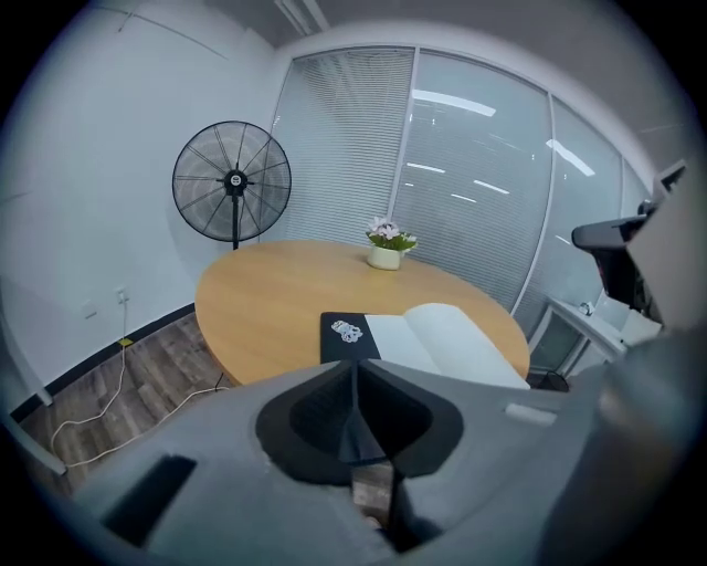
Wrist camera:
I'd like the distance from the camera to the standing fan located at (x=233, y=184). [cm] Just the number. 84.9
What's the camera's distance to the small flower pot located at (x=384, y=245)? [cm] Just the number. 61.2
The surface at (x=228, y=308) vs the surface at (x=327, y=206), which is nearer the lens? surface at (x=228, y=308)
